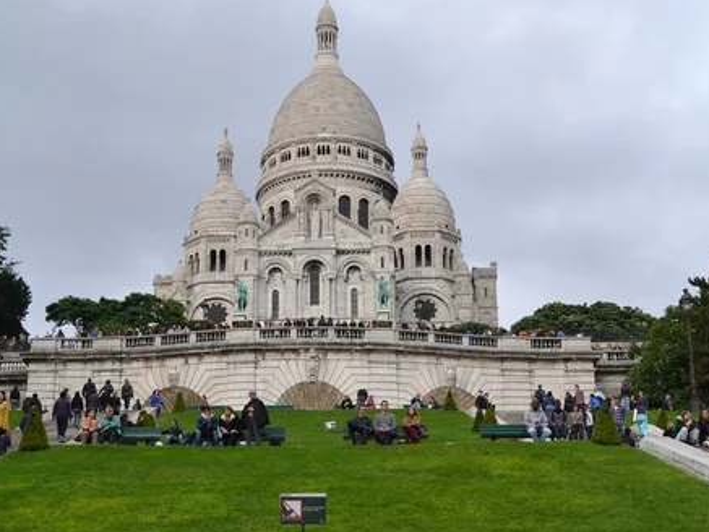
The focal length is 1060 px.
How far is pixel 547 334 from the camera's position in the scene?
50823 millimetres

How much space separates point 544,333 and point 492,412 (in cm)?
2325

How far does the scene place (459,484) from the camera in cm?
1843

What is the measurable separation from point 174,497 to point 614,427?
10.5 meters

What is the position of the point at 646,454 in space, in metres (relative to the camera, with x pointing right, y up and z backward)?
(5.98, -3.88, -22.01)

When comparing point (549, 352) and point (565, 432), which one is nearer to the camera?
point (565, 432)

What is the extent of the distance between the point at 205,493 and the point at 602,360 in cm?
3477

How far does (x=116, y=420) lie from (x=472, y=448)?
964 centimetres

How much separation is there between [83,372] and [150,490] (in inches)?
1107

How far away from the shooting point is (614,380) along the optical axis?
161 feet

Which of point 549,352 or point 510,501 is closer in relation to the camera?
point 510,501

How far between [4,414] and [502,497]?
1116 centimetres

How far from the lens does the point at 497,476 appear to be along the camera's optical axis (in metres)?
19.1

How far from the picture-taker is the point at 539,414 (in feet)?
87.0

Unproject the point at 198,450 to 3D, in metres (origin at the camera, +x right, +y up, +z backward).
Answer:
(-3.33, -3.93, -22.65)

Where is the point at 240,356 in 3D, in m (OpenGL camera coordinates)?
(-4.60, -3.65, -42.96)

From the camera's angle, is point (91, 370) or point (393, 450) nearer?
point (393, 450)

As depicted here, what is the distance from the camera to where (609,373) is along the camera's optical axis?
4931 cm

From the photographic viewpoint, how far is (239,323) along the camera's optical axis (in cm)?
4907

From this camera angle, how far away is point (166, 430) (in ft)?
95.7

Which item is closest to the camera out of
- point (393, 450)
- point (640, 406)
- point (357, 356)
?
point (393, 450)

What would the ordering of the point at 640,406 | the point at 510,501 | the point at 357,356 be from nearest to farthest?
1. the point at 510,501
2. the point at 640,406
3. the point at 357,356

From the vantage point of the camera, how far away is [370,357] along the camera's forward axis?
43.0m
